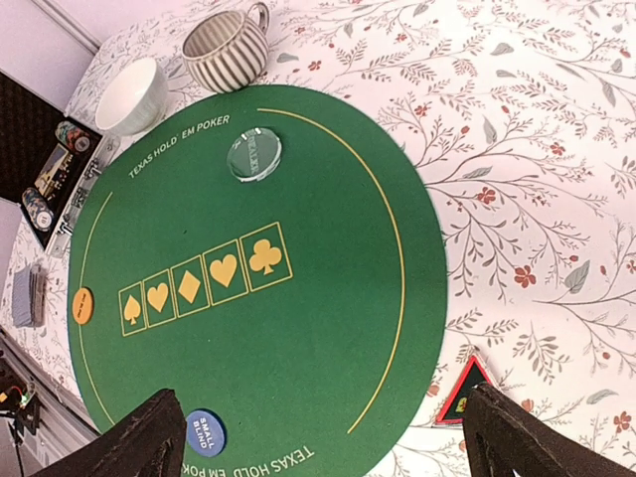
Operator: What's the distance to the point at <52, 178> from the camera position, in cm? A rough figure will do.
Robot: 45 cm from the camera.
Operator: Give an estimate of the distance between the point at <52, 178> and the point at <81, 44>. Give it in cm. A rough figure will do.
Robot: About 42 cm, straight-line.
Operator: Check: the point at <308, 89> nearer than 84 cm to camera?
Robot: yes
